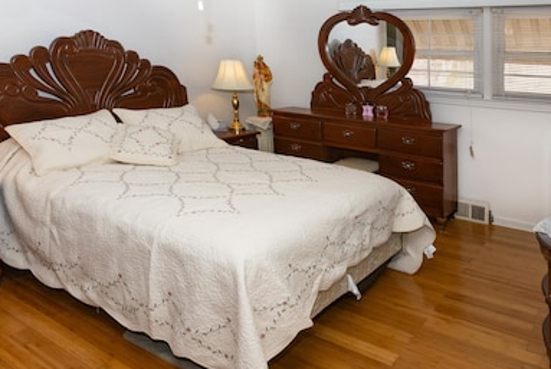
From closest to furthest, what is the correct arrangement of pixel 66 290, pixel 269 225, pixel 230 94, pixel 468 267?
1. pixel 269 225
2. pixel 66 290
3. pixel 468 267
4. pixel 230 94

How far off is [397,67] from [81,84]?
2490mm

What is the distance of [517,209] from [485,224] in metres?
0.26

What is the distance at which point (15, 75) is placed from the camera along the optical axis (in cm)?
343

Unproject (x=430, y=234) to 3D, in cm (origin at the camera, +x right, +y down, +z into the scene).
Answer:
(96, 30, 324)

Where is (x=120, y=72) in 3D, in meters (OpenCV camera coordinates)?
(-1.19, -0.85, 3.98)

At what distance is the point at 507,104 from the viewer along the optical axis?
13.2 feet

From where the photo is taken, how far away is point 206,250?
82.4 inches

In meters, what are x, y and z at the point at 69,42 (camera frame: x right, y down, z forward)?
(-1.45, -1.00, 3.66)

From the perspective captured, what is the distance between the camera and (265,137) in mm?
5073

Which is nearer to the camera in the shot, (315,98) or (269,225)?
(269,225)

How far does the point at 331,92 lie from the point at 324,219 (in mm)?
2553

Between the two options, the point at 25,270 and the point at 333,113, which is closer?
the point at 25,270

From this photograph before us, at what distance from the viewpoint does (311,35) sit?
16.3 feet

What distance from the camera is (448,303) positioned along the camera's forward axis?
9.50ft

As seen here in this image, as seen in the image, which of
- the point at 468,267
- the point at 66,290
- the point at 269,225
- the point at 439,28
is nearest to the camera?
the point at 269,225

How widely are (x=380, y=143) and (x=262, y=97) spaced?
4.65ft

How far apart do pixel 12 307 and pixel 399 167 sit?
9.43 ft

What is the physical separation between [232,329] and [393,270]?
5.17ft

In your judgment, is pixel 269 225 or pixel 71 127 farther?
pixel 71 127

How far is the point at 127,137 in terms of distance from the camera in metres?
3.44

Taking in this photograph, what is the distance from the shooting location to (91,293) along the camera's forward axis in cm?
264

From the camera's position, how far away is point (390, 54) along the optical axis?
435 cm
